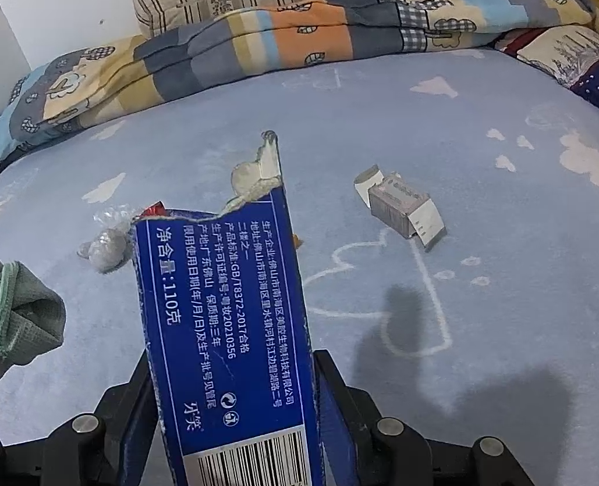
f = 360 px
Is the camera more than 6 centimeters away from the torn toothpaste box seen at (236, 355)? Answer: yep
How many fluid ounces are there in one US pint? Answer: 16 fluid ounces
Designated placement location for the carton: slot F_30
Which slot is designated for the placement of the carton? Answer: The carton is designated for slot F_30.
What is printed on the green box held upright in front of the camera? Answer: The box is blue rather than green, and it bears white Chinese text and a barcode.
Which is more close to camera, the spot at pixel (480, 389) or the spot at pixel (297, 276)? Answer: the spot at pixel (297, 276)
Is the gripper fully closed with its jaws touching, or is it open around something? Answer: Open around a box
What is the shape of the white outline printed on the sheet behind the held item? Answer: The white outline is shaped like a heart.
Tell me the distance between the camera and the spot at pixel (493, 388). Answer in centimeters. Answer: approx. 19.6 centimeters
